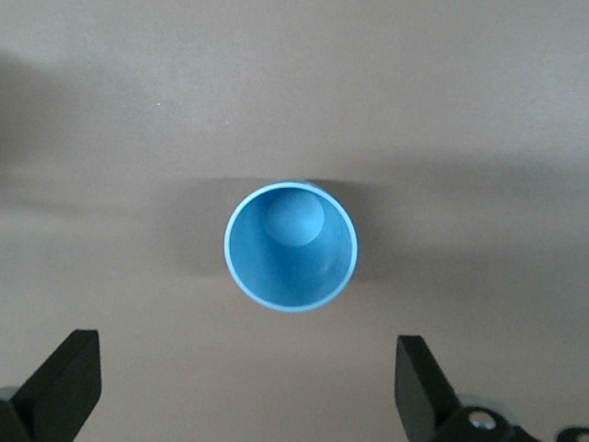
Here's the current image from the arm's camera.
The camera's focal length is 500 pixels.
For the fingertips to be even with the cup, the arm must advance 9 in.
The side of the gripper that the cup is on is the right.
